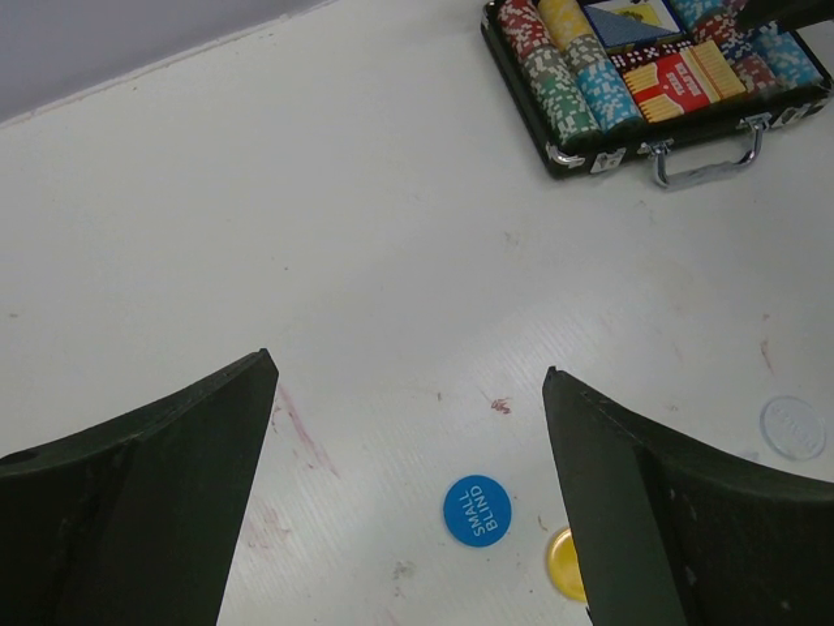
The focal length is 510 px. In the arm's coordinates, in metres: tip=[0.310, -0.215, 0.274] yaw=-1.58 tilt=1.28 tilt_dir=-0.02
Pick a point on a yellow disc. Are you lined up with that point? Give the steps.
Yellow disc: pixel (563, 561)
Where the gripper would land, going straight down: (401, 479)
Error right in the image ≈ 0.118 m
Error up in the image ≈ -0.057 m
Image right, in the arm's axes = (cos(yaw), sin(yaw)) = (cos(-1.58), sin(-1.58)) = (-0.009, -1.000)
Image up, in the arm's axes = (-sin(yaw), cos(yaw)) = (1.000, -0.009)
Move = error right * image right + error up * image up = 0.118 * (-0.009, -1.000) + (-0.057) * (1.000, -0.009) = (-0.058, -0.117) m
Target = tip + move = (0.310, -0.215) + (-0.058, -0.117) = (0.252, -0.332) m
Length of the move = sqrt((-0.058)^2 + (-0.117)^2) = 0.131 m
Lined up (within 0.02 m)? 0.131 >= 0.02, so no
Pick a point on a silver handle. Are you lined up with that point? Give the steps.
Silver handle: pixel (658, 150)
Where the gripper would land, going straight down: (401, 479)
Error right in the image ≈ 0.229 m
Error up in the image ≈ 0.282 m
Image right, in the arm's axes = (cos(yaw), sin(yaw)) = (cos(-1.58), sin(-1.58)) = (-0.009, -1.000)
Image up, in the arm's axes = (-sin(yaw), cos(yaw)) = (1.000, -0.009)
Move = error right * image right + error up * image up = 0.229 * (-0.009, -1.000) + 0.282 * (1.000, -0.009) = (0.280, -0.232) m
Target = tip + move = (0.310, -0.215) + (0.280, -0.232) = (0.590, -0.447) m
Length of the move = sqrt(0.280^2 + (-0.232)^2) = 0.364 m
Lined up (within 0.02 m)? 0.364 >= 0.02, so no
